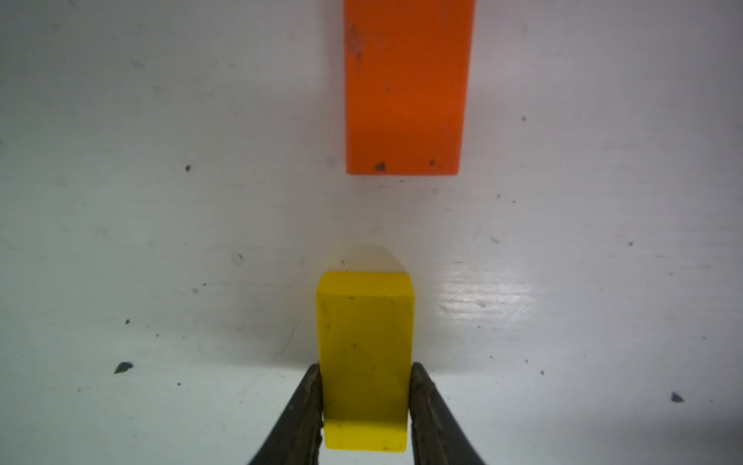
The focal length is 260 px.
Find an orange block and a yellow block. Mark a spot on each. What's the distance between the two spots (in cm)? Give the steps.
Orange block: at (408, 39), depth ≈ 6.0 cm
Yellow block: at (365, 302), depth ≈ 7.9 cm
Difference across the image ≈ 6.3 cm
Depth difference = 7.9 − 6.0 = 1.9 cm
Straight-line distance = √(difference across the image² + depth difference²) = √(6.3² + 1.9²) = 6.6 cm
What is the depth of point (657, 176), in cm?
7.7
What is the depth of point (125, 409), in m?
0.11
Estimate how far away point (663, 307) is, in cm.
8.9
